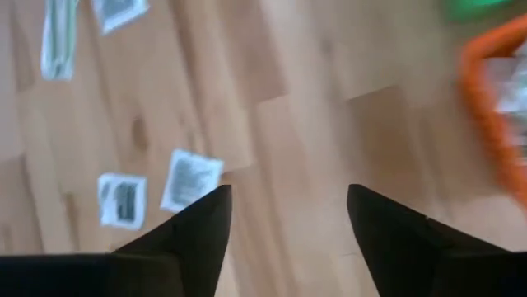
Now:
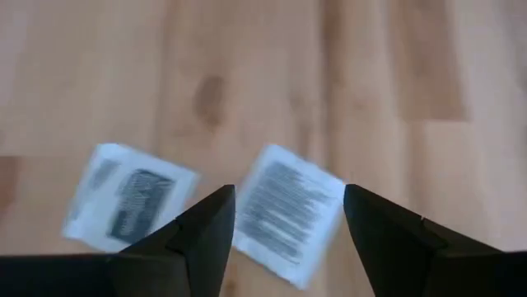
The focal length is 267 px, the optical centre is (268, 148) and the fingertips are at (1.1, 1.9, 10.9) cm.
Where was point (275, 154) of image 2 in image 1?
[178, 155]
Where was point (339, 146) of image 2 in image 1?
[211, 139]
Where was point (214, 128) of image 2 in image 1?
[145, 150]
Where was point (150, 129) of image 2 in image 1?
[116, 161]
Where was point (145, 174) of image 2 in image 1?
[121, 186]
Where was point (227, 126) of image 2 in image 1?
[151, 146]
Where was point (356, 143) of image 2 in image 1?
[220, 134]
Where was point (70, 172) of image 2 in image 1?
[92, 194]
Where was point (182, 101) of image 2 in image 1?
[125, 138]
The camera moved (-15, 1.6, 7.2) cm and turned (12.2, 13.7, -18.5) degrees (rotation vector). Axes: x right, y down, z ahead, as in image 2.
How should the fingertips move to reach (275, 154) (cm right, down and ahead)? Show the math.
Same point in image 1: (178, 155)
Lens distortion: small
Corrected for the turn = (178, 155) rotated by (-12.2, -13.7, 18.5) degrees = (91, 172)
Shift in x = 91 − 275 = -184 px
Pixels from centre = 91 − 268 = -177 px
Depth = (focal length × move right − pixels from centre × move ahead) / shift = (267 × (-15) − (-177) × 7.2) / (-184) = (-4005 − (-1274.4)) / (-184) = -2730.6 / (-184) = 14.8 cm
Right of the camera = (x − centre x) × depth / focal length = (275 − 268) × 14.8 / 267 = 0.4 cm
Down from the camera = (y − centre y) × depth / focal length = (154 − 148) × 14.8 / 267 = 0.3 cm
Offset = (right, down, depth) − fingertips = (0.4, 0.3, 14.8) − (1.1, 1.9, 10.9) = (-0.7, -1.6, 3.9) cm
Between the fingers? no
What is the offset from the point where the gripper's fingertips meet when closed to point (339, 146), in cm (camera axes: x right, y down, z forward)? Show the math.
Same point in image 1: (211, 139)
Lens distortion: small
Corrected for the turn = (211, 139) rotated by (-12.2, -13.7, 18.5) degrees = (136, 167)
Shift in x = 136 − 339 = -203 px
Pixels from centre = 136 − 268 = -132 px
Depth = (focal length × move right − pixels from centre × move ahead) / shift = (267 × (-15) − (-132) × 7.2) / (-203) = (-4005 − (-950.4)) / (-203) = -3054.6 / (-203) = 15.0 cm
Right of the camera = (x − centre x) × depth / focal length = (339 − 268) × 15.0 / 267 = 4.0 cm
Down from the camera = (y − centre y) × depth / focal length = (146 − 148) × 15.0 / 267 = -0.1 cm
Offset = (right, down, depth) − fingertips = (4.0, -0.1, 15.0) − (1.1, 1.9, 10.9) = (2.9, -2.0, 4.1) cm
Between the fingers? no
